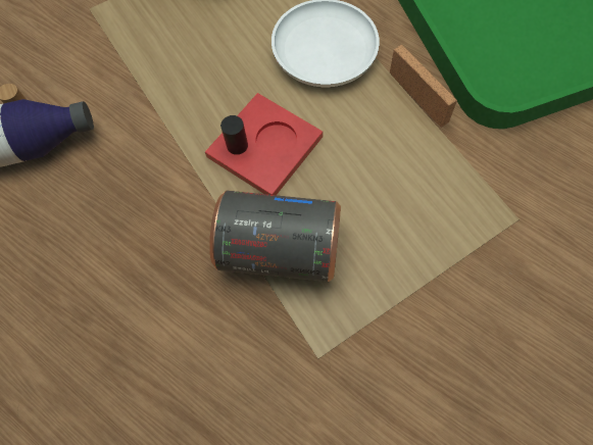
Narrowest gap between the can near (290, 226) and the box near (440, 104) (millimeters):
160
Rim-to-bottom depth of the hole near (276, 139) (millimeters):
6
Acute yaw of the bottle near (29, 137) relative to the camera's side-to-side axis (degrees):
15
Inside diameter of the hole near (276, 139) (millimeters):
43
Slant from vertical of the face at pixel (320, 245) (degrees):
62
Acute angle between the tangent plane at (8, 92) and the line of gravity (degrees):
89
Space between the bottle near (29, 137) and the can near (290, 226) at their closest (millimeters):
168
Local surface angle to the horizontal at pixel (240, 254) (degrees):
53
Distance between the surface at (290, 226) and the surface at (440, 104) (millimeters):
221
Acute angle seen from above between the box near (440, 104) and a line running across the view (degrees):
55
